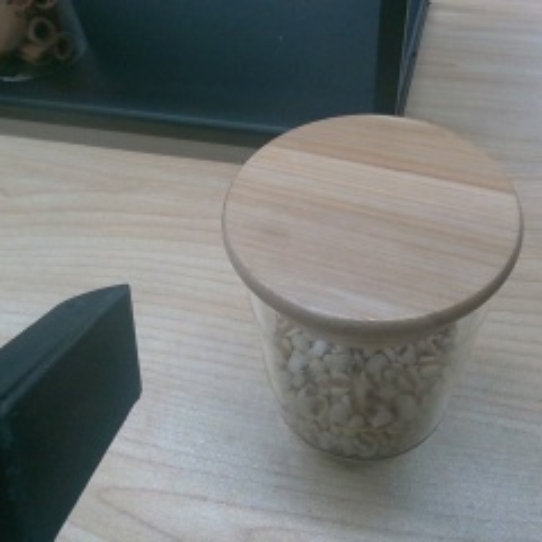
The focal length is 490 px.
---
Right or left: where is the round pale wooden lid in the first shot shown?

right

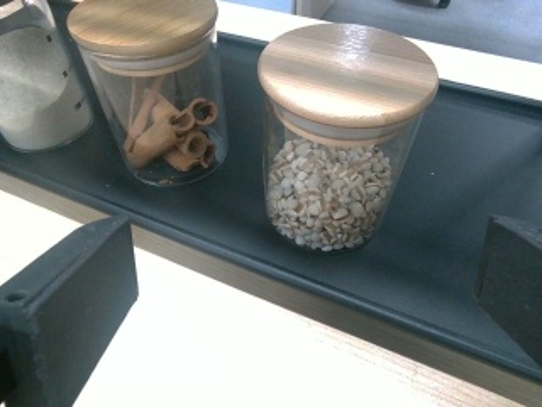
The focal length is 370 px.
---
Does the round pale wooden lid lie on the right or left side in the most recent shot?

left

